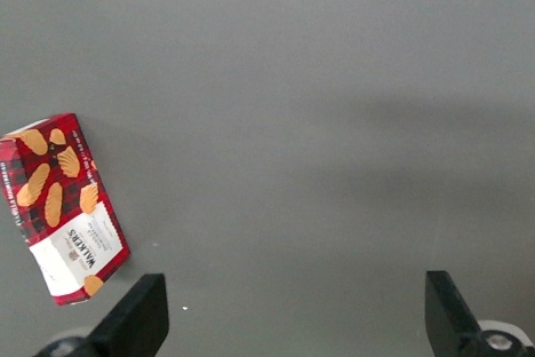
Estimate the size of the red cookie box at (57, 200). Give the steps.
Real size ≈ 21.5 cm
Edges: (26, 126), (95, 291)
Apparent size = √((95 − 26)² + (291 − 126)²) = 179 px
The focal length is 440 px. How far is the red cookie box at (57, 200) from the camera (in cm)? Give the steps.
Depth = focal length × real size / apparent size = 440 × 21.5 / 179 = 52.8 cm
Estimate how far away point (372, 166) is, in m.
0.562
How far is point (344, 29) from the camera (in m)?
0.514
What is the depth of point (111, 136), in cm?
57.2
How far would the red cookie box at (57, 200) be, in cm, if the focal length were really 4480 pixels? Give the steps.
Depth = focal length × real size / apparent size = 4480 × 21.5 / 179 = 538.1 cm
